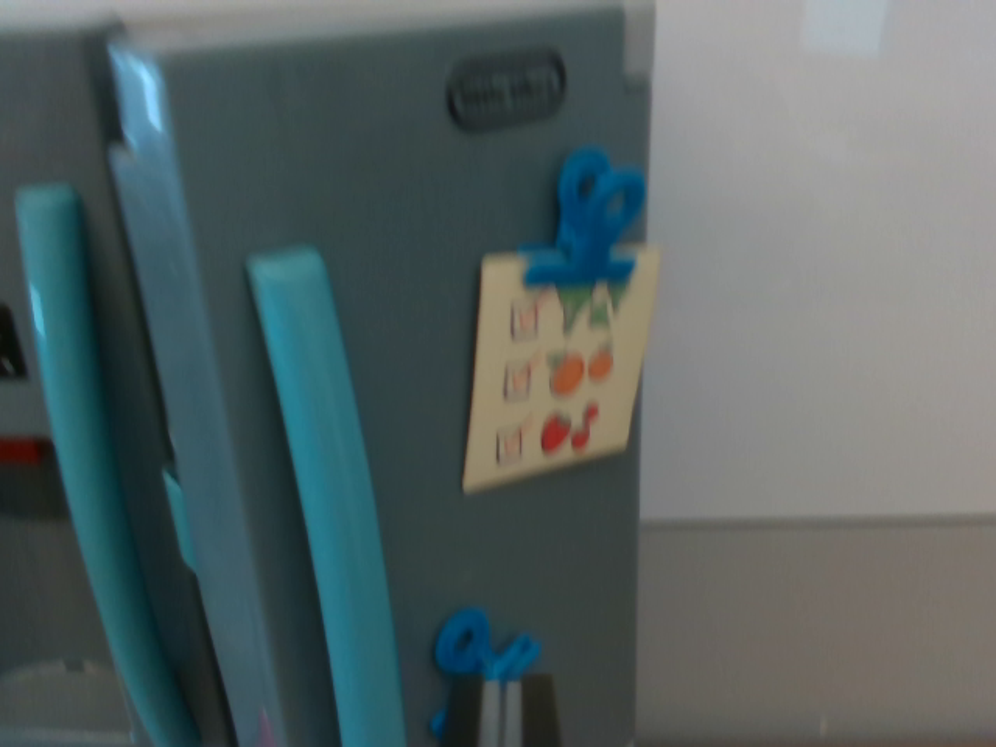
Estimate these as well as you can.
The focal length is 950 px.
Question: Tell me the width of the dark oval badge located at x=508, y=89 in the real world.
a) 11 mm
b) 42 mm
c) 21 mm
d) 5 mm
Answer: c) 21 mm

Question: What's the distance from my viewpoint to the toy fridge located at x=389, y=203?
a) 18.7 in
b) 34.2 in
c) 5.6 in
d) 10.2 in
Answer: d) 10.2 in

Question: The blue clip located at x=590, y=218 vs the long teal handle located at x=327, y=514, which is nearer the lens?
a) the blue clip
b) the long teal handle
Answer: b) the long teal handle

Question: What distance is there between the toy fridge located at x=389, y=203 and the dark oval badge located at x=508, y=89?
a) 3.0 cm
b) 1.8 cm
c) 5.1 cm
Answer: c) 5.1 cm

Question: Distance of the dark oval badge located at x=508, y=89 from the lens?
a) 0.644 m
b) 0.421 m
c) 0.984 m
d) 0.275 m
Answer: d) 0.275 m

